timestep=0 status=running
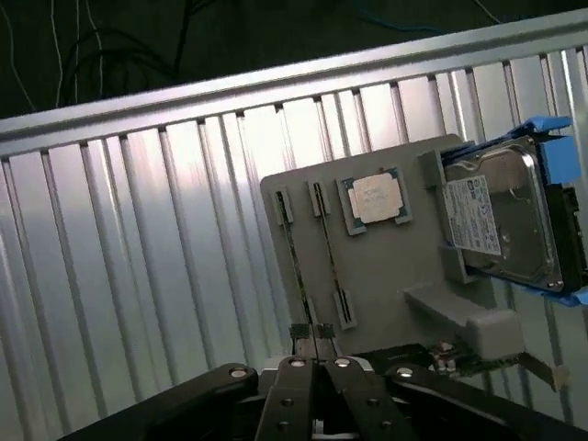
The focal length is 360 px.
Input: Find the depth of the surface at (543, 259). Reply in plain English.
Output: About 224 mm.
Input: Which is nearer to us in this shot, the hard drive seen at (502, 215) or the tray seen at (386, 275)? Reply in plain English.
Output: The hard drive is closest.
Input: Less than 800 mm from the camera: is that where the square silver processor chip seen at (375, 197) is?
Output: Yes
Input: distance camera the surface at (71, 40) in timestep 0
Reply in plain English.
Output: Approximately 1144 mm.
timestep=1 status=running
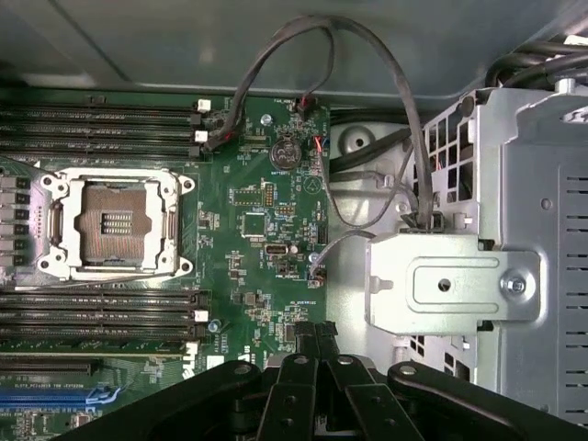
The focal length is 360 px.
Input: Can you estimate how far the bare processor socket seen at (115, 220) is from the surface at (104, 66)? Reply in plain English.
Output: Just about 98 mm.
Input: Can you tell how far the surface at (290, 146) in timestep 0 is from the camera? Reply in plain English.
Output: 367 mm.
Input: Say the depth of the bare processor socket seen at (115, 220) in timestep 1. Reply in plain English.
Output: 245 mm or so.
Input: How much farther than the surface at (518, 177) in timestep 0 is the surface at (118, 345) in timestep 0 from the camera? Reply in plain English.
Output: About 131 mm.
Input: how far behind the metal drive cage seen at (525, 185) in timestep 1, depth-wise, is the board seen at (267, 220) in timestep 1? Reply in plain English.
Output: That's about 71 mm.
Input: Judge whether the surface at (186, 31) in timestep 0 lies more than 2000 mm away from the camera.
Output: No
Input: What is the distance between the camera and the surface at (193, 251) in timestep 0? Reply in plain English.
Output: About 363 mm from the camera.
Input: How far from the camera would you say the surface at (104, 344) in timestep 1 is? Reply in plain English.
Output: Somewhere near 241 mm.
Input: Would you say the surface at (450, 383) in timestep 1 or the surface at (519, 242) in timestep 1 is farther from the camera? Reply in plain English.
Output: The surface at (519, 242) in timestep 1 is the farther one.
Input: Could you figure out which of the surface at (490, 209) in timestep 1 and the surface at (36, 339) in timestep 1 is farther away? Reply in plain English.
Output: Probably the surface at (36, 339) in timestep 1.
